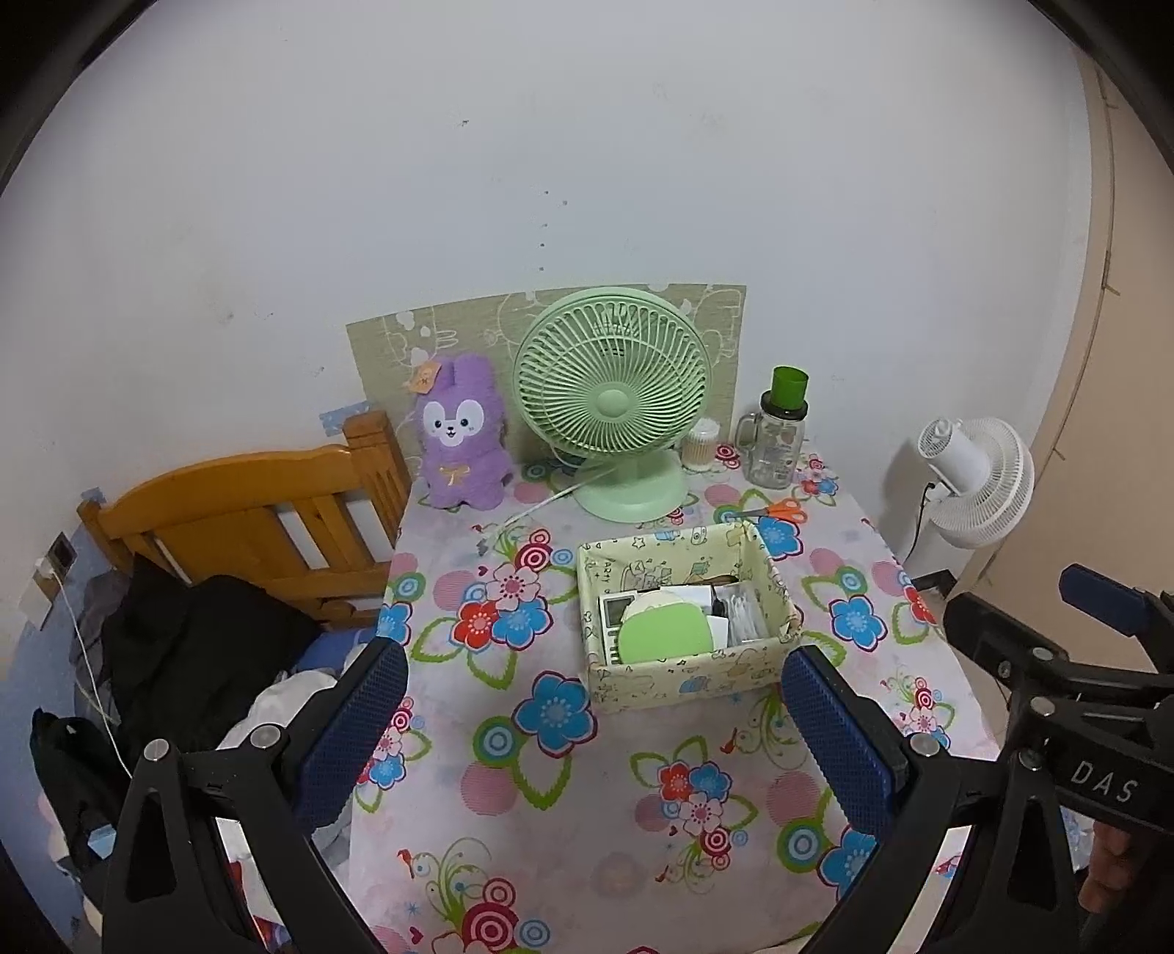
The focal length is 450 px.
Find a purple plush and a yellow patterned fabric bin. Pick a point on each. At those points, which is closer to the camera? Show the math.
Purple plush: pixel (462, 412), depth ≈ 60.4 cm
Yellow patterned fabric bin: pixel (666, 558), depth ≈ 49.2 cm
Comparison: 49.2 < 60.4
Closer to the camera: yellow patterned fabric bin
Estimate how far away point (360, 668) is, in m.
0.090
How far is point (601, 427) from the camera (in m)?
0.492
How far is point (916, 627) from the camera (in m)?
0.463
